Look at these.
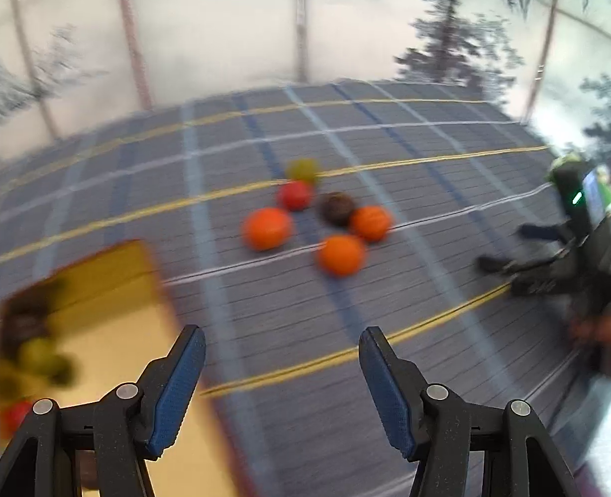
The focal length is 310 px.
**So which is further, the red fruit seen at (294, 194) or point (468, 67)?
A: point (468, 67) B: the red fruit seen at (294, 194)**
A

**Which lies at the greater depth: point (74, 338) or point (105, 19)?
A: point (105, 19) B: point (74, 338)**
A

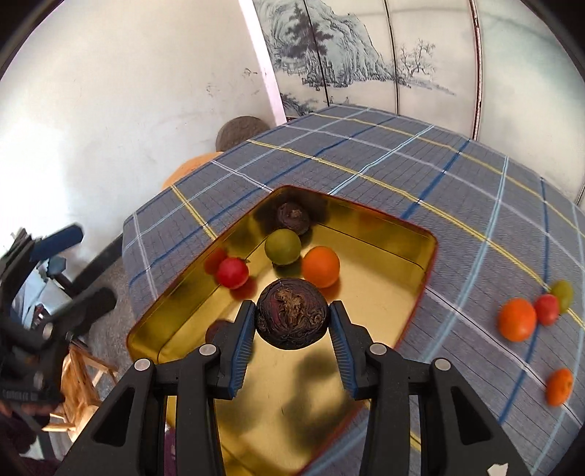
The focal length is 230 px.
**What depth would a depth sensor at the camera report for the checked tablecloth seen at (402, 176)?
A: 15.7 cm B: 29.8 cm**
B

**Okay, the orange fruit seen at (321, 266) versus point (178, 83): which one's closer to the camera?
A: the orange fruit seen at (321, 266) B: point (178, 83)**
A

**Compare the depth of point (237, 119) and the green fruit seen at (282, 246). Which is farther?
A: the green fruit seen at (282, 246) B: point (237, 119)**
B

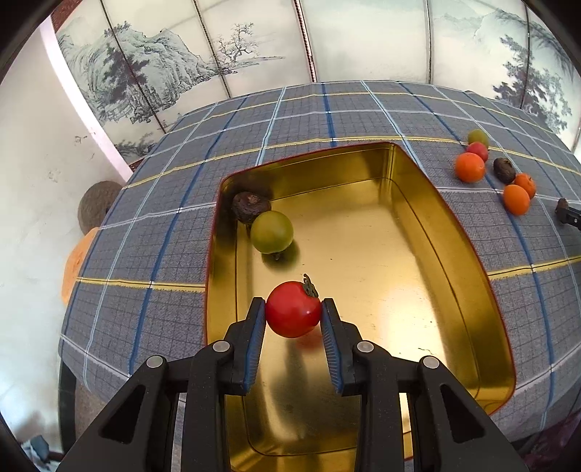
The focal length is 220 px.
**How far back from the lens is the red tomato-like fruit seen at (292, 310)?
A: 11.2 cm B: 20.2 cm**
A

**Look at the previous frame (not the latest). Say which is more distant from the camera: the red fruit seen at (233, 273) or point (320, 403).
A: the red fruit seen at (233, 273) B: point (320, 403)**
A

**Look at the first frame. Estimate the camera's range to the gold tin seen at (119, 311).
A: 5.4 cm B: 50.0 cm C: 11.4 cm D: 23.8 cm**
D

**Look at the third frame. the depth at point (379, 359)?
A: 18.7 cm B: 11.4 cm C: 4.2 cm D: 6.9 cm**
D

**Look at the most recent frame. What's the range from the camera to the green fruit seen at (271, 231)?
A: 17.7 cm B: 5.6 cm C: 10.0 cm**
A

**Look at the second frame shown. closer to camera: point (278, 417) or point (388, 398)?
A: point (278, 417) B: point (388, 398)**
B

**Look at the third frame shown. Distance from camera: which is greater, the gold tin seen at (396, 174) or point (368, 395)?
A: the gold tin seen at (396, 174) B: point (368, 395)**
A

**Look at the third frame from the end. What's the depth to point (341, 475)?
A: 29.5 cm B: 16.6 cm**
B

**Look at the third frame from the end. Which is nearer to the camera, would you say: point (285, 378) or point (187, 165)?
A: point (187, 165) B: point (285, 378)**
B

